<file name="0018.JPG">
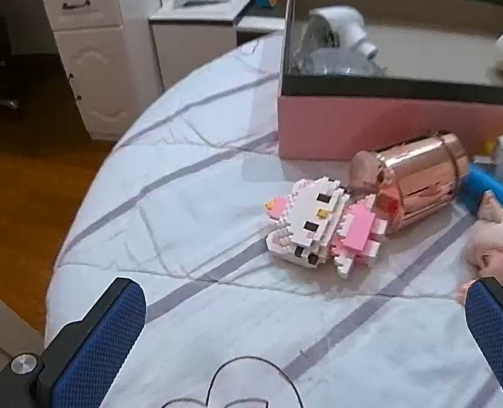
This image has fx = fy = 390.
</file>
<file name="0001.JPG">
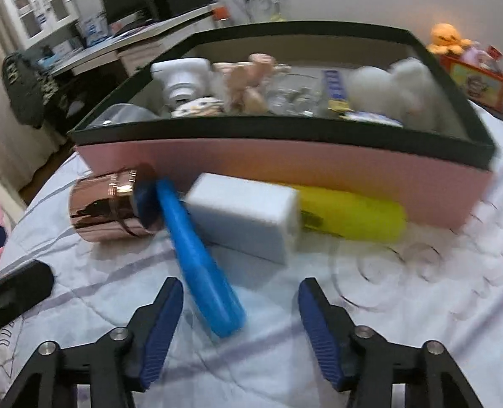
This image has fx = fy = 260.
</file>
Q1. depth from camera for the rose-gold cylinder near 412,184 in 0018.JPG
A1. 176 mm.

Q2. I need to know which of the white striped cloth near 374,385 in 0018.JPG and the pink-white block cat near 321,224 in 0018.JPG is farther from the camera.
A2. The pink-white block cat.

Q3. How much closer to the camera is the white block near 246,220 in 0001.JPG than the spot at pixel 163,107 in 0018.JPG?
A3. 172 mm.

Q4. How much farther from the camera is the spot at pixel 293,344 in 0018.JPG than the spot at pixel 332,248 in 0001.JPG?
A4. 29 mm.

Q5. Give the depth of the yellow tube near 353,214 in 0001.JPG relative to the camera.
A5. 119 mm.

